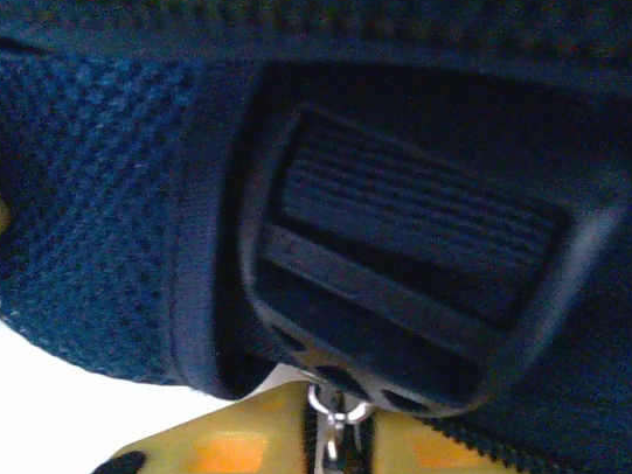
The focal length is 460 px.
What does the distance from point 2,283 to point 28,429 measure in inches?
2.31

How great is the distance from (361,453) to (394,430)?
11 mm

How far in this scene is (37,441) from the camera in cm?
11.5

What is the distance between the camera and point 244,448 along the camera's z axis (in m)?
0.073

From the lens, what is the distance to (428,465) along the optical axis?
65 millimetres

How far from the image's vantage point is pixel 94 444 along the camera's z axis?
11.1cm

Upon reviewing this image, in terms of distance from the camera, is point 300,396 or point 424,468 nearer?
point 424,468

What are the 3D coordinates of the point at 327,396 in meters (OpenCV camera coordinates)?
(0.002, 0.027, 0.078)

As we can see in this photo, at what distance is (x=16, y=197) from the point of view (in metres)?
0.071

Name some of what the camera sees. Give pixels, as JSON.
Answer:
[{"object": "black strap buckle", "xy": [419, 284]}]

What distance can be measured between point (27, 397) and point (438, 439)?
0.332 feet

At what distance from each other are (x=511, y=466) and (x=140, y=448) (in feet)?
0.167

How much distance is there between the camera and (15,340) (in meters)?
0.117

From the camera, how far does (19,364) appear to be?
0.383ft

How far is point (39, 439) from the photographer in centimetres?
11.5

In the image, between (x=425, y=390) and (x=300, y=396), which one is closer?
(x=425, y=390)

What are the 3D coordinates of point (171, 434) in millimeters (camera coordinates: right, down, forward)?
(-22, 30, 70)
